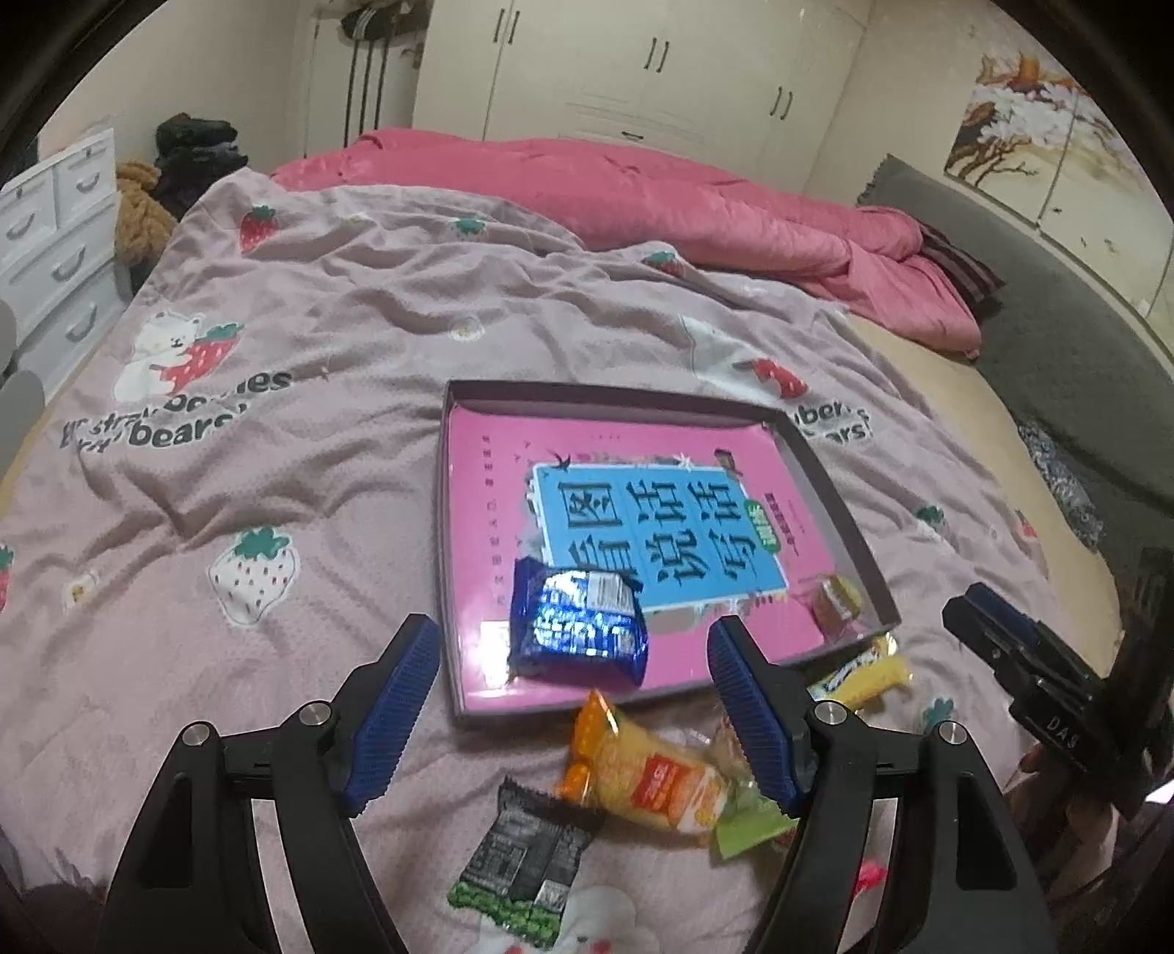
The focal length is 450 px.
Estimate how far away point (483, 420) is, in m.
0.320
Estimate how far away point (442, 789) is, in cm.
17.0
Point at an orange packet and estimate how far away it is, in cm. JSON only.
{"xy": [646, 778], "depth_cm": 16.6}
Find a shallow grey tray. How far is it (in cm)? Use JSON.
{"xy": [450, 558], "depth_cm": 24.0}
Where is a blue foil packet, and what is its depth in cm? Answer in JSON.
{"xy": [580, 624], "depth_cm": 21.8}
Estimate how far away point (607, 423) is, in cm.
35.6
